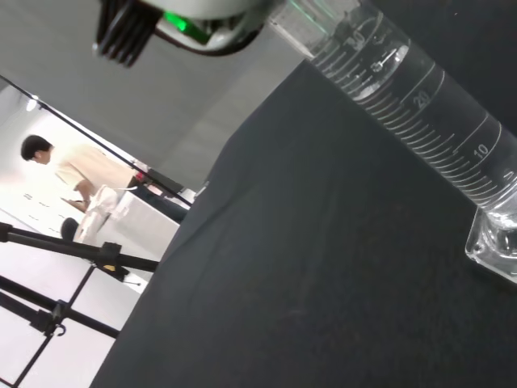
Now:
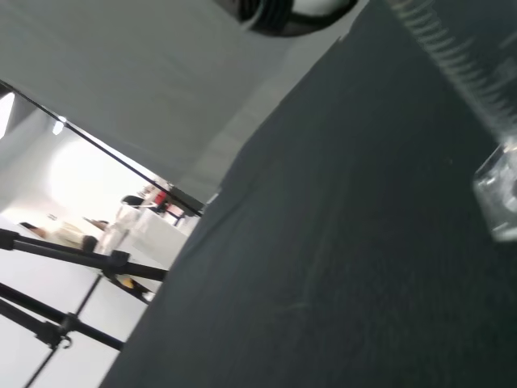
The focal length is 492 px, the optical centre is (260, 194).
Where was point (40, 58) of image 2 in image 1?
[20, 42]
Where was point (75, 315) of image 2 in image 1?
[68, 304]
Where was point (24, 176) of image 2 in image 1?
out of view
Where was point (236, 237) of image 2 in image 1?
[228, 238]
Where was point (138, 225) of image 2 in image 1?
[119, 209]
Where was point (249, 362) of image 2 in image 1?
[248, 360]
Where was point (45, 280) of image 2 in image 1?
[27, 264]
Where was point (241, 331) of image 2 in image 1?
[239, 332]
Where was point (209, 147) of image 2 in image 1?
[191, 132]
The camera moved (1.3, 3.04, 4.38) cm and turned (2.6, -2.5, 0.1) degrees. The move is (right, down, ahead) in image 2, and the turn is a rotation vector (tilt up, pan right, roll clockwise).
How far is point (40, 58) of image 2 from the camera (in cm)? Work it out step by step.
In image 1: (20, 42)
Lens distortion: small
Without the rotation = (20, 42) rotated by (-2.6, 2.5, -0.1) degrees = (49, 69)
Parallax in y = 69 - 58 = 11 px
Pixels from centre = 69 - 194 = -125 px
Depth = (focal length * move down - pixels from centre * move ahead) / parallax = (492 * 3.04 - (-125) * 4.38) / 11 = (1495.68 - (-547.5)) / 11 = 2043.18 / 11 = 185.7 cm
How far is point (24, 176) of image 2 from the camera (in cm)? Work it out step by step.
In image 1: out of view, so can't triangulate
Depth ≈ 692.0 cm
